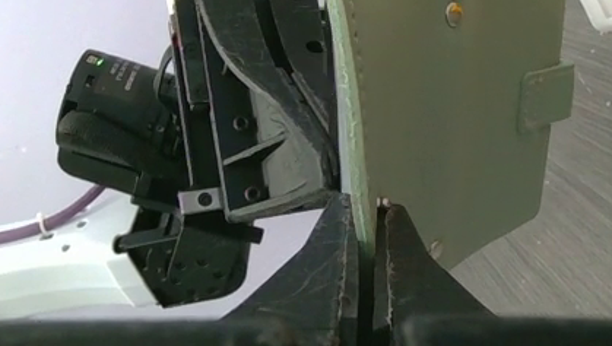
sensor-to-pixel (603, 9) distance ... 37.4 centimeters.
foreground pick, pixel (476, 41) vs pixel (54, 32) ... Pixel (476, 41).
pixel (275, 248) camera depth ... 83.1 centimeters.
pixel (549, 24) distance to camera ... 17.8 centimeters.
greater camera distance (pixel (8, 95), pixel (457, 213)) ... Pixel (8, 95).
